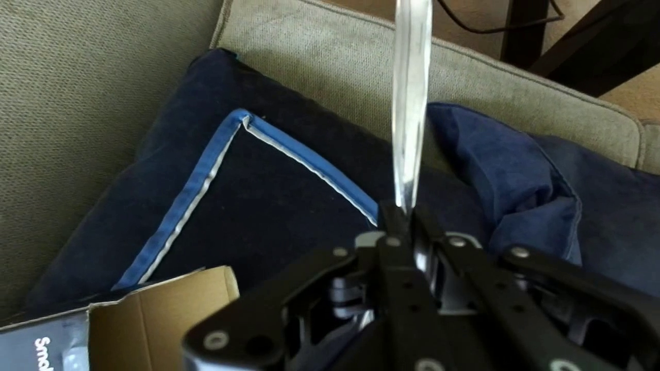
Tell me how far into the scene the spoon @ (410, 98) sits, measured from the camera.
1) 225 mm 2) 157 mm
2
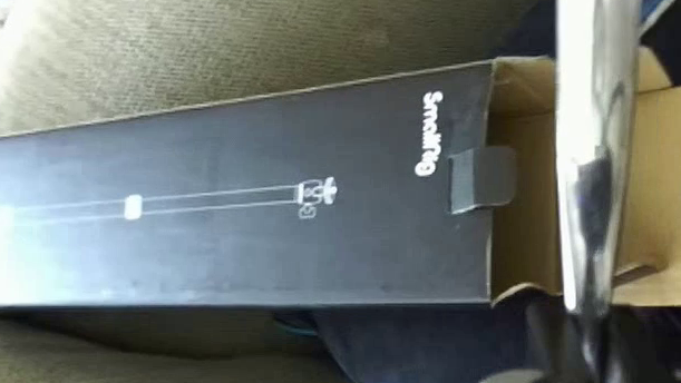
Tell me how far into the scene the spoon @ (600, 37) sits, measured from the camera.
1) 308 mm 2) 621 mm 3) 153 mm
3
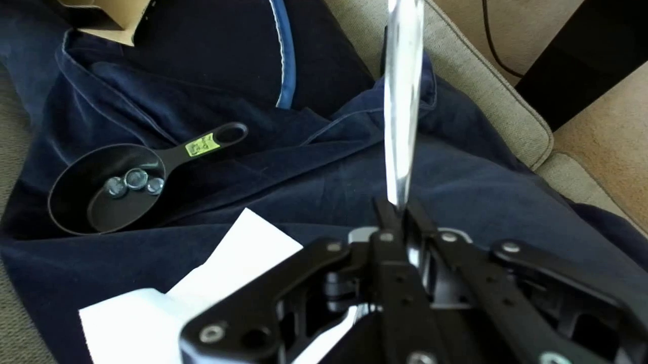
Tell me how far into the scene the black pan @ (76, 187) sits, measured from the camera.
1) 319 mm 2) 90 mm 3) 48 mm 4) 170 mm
1
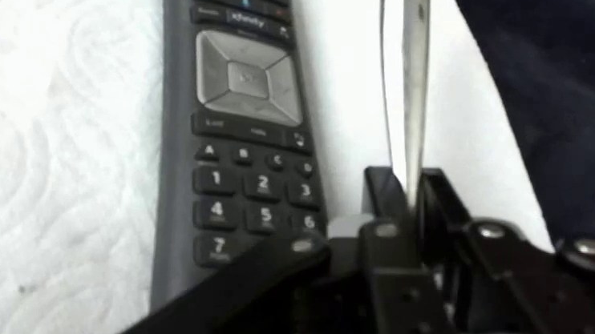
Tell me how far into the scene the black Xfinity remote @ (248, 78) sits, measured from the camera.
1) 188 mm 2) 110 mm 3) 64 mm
1
